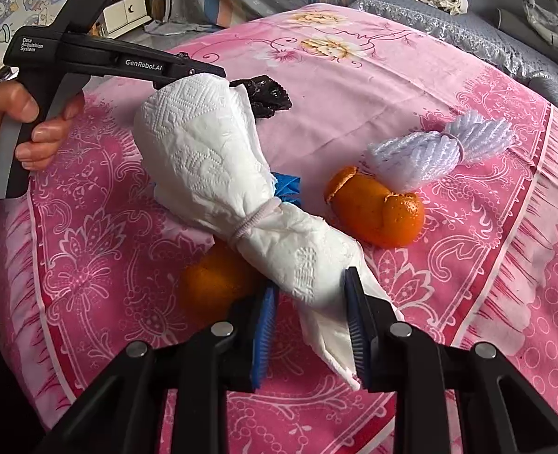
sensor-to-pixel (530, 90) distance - 294 mm.
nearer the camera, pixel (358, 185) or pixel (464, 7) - Pixel (358, 185).
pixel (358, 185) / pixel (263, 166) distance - 70 mm.
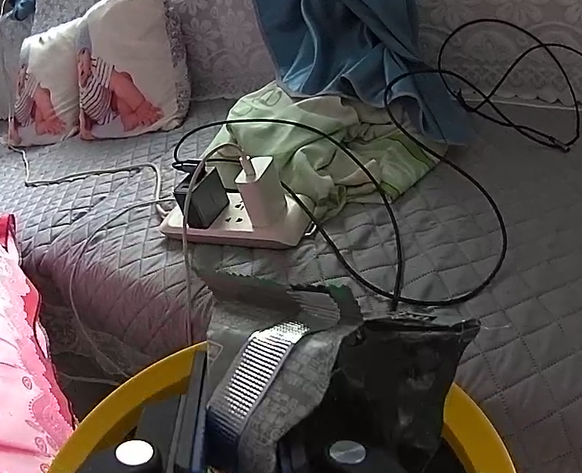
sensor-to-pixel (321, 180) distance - 540 mm.
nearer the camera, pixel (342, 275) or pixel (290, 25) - Pixel (342, 275).
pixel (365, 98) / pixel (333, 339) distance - 549 mm.
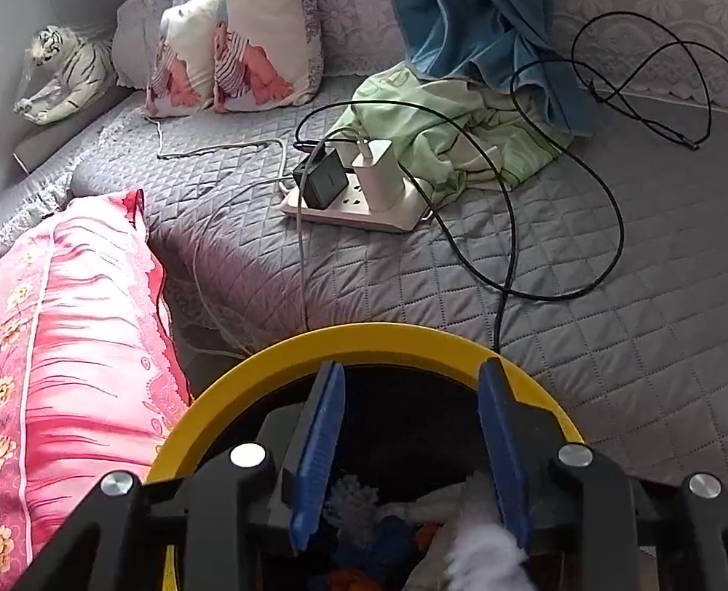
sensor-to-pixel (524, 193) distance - 485 mm.
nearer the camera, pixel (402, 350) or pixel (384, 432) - Pixel (402, 350).
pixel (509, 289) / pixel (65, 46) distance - 2410 mm.
